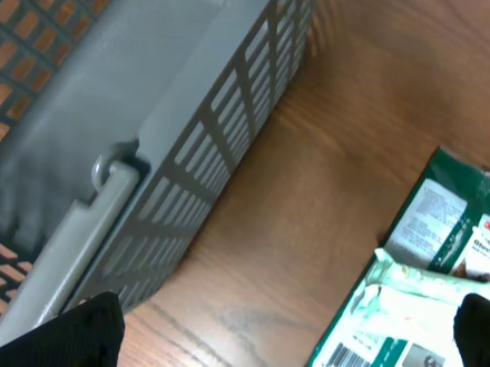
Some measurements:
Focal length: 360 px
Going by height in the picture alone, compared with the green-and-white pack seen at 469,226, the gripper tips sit lower.
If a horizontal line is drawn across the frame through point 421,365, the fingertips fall above it.
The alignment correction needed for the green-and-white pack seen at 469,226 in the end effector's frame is 19.3 centimeters right and 13.3 centimeters down.
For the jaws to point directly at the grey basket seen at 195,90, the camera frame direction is up.
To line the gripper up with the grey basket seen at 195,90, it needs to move 3.5 centimeters left.
